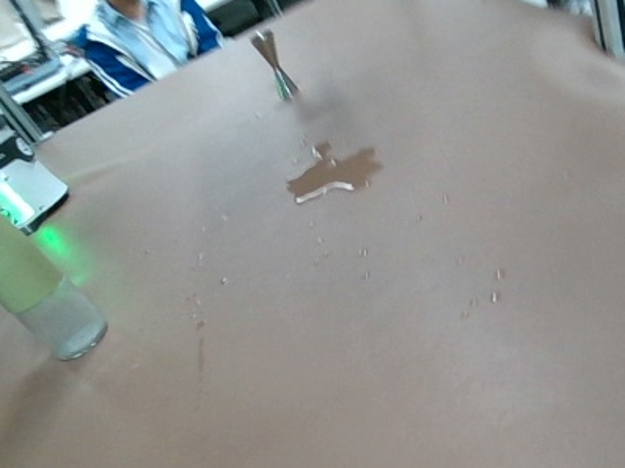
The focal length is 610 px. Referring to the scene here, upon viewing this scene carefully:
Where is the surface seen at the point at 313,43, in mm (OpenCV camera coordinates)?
(6, -432, 1436)

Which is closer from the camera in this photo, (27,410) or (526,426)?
(526,426)

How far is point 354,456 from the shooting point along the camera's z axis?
0.45 m

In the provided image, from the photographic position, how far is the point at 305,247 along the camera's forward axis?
725mm

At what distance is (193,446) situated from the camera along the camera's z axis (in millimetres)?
534

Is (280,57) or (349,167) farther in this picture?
(280,57)

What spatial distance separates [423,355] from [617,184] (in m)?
0.26

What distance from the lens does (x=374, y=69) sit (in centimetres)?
111.0

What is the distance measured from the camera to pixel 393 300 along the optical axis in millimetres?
571

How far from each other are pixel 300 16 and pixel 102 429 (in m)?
1.36

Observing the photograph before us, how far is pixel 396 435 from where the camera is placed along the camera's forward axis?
44.1cm

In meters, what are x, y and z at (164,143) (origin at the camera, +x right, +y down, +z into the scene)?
(-0.303, -0.184, 1.319)

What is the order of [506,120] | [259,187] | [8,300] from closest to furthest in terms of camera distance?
[8,300] → [506,120] → [259,187]

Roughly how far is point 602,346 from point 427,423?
0.460 ft

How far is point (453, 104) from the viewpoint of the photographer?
2.808 feet

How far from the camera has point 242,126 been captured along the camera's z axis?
118.2 centimetres

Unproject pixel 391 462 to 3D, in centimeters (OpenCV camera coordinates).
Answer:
(5.7, 16.6, 42.5)

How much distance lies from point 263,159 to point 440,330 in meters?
0.56

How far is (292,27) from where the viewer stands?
164.8cm

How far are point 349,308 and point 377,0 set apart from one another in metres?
1.10

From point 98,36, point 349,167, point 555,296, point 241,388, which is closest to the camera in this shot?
point 555,296

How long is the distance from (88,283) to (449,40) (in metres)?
0.71

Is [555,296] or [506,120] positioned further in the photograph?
[506,120]
